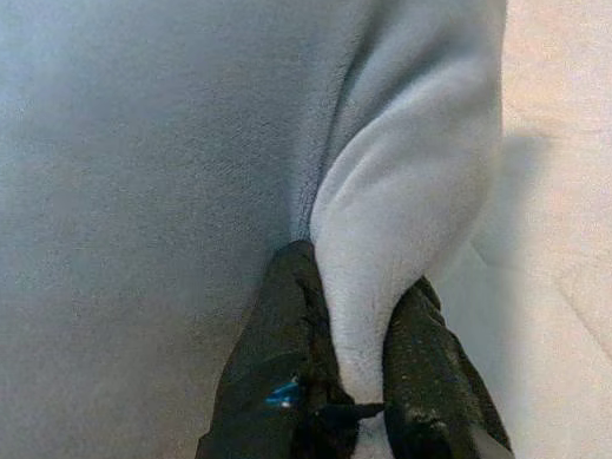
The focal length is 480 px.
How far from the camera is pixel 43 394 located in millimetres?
90

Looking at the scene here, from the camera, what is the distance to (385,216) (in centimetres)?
8.2

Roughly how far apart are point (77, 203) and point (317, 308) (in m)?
0.05

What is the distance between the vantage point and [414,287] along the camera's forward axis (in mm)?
77

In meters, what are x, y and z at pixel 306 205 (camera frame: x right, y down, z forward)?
(0.000, -0.005, 0.099)

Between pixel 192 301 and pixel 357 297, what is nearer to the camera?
pixel 357 297

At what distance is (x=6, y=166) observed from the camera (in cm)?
9.6

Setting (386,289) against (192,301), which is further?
(192,301)

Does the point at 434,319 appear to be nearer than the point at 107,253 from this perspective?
Yes

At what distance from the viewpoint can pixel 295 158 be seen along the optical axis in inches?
3.92

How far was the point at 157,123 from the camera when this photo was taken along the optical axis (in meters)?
0.10

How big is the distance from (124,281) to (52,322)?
16 millimetres

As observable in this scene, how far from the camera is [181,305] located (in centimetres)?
9.6

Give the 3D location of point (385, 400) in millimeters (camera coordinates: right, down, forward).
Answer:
(11, 23, 64)

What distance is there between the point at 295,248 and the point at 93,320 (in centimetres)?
4.2

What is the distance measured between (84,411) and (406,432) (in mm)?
64

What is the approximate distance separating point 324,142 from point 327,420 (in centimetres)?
5.7

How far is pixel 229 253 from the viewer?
9.8 centimetres

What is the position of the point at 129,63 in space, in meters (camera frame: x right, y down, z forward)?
(-0.036, -0.033, 0.095)

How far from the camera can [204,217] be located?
97mm

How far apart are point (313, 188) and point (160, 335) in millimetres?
43
